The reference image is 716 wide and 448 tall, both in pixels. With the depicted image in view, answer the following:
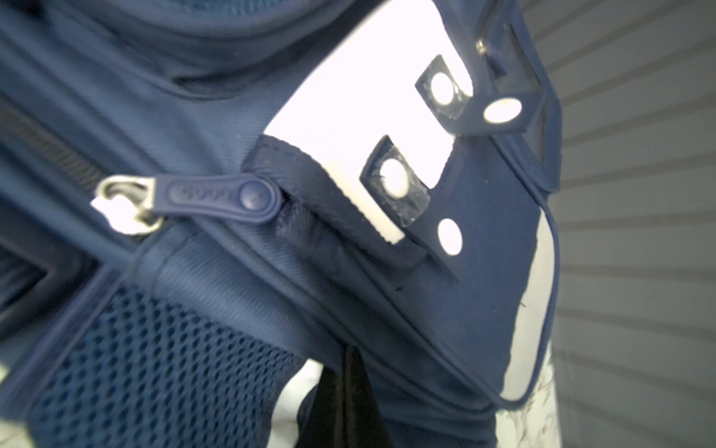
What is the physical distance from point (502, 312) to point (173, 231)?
169 mm

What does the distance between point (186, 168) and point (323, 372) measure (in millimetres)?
69

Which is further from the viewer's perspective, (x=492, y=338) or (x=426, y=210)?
(x=492, y=338)

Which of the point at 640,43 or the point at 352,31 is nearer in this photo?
the point at 352,31

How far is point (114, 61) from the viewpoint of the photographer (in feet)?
0.206

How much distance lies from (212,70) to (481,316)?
157 millimetres

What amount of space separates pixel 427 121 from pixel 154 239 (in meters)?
0.113

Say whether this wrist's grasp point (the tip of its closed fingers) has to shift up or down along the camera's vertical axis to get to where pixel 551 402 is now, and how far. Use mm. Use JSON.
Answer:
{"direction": "down", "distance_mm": 163}

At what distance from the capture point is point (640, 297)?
0.946ft

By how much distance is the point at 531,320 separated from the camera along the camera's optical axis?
0.170 meters

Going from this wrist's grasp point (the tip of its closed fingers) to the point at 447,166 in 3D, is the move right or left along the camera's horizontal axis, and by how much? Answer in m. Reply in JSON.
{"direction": "right", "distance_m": 0.052}

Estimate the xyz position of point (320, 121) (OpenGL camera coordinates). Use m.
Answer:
(-0.009, 0.030, -0.084)

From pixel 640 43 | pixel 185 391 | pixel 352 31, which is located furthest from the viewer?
pixel 640 43

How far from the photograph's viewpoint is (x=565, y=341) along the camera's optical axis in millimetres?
341

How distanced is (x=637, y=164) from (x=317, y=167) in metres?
0.415

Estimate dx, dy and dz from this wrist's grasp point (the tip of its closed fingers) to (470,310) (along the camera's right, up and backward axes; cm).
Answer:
(6.6, 0.5, -3.7)

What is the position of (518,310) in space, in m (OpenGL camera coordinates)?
(0.109, -0.055, -0.160)

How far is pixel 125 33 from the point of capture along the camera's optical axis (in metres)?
0.061

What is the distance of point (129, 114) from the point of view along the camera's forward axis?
6.3cm

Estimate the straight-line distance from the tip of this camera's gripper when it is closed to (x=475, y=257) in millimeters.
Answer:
90

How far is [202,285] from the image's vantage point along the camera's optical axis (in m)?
0.065

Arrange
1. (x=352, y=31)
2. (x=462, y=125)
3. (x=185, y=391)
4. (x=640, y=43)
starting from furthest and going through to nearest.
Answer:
(x=640, y=43) > (x=462, y=125) > (x=352, y=31) > (x=185, y=391)

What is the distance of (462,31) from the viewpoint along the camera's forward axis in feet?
0.452

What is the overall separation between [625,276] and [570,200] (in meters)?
0.102

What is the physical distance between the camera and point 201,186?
6.2 centimetres

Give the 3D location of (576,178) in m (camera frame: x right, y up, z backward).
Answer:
(0.312, 0.049, -0.341)

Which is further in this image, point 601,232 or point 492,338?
point 601,232
